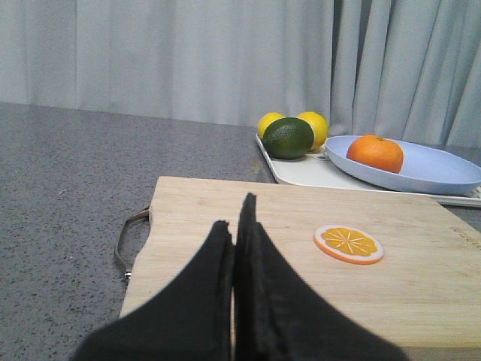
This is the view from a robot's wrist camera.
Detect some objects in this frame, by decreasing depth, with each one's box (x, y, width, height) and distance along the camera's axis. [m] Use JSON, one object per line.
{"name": "gray curtain", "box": [0, 0, 481, 147], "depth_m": 0.799}
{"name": "yellow lemon", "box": [258, 112, 27, 27], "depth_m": 0.640}
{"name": "yellow lemon", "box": [297, 111, 31, 39], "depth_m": 0.625}
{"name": "light blue bowl", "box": [325, 135, 156, 61], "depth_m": 0.604}
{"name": "white tray", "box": [256, 135, 225, 73], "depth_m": 0.558}
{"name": "green avocado", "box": [262, 117, 52, 42], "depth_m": 0.554}
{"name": "orange fruit", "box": [346, 134, 58, 39], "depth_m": 0.500}
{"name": "orange slice", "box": [314, 225, 70, 40], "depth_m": 0.314}
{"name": "wooden cutting board", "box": [121, 177, 360, 183], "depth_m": 0.261}

